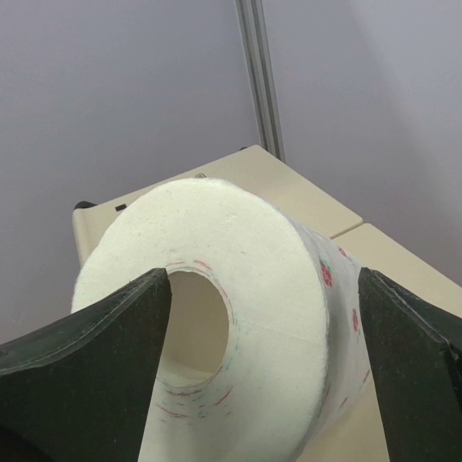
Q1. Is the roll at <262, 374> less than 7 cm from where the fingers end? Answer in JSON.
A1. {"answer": true}

